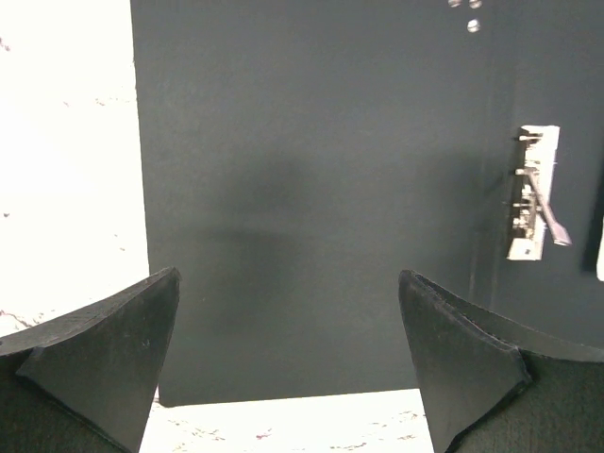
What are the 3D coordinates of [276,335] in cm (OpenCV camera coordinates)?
(-2.1, 7.6, 26.9)

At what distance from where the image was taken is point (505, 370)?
2.79 inches

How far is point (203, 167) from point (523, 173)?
22.8 cm

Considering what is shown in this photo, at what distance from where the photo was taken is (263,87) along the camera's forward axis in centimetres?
23.7

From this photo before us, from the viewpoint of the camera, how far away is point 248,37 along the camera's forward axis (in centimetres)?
23.1

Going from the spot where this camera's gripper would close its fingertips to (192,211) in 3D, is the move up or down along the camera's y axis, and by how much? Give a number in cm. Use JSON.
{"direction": "up", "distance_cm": 3.2}

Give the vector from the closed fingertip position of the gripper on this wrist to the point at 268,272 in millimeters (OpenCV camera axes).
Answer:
(-19, 10, 111)

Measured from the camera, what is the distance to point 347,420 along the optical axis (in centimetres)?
29.1

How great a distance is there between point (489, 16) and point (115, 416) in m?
0.30

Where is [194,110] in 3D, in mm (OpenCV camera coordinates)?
(-70, -76, 235)

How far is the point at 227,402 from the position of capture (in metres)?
0.27

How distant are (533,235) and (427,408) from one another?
0.716ft

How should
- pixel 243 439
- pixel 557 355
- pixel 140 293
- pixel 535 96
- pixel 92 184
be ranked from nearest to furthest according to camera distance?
pixel 557 355 < pixel 140 293 < pixel 92 184 < pixel 535 96 < pixel 243 439

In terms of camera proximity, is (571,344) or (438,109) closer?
(571,344)

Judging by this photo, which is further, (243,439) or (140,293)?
(243,439)

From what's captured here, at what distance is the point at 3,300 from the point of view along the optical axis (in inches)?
9.46

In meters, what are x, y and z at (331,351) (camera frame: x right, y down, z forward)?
(0.020, 0.090, 0.277)

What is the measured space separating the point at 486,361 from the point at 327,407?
9.28 inches

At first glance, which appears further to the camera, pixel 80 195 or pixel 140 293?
pixel 80 195

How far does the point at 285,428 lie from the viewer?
0.28 m

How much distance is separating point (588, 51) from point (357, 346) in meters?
0.27

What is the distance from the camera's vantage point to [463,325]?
9.0cm

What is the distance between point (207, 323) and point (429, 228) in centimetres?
17.4

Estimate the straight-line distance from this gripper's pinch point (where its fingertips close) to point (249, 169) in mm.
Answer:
117

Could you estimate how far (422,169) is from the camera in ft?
0.85

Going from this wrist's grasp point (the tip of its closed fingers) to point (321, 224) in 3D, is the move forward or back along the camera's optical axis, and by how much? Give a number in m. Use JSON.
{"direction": "forward", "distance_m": 0.109}

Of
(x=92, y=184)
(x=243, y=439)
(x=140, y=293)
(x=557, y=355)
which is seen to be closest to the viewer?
(x=557, y=355)
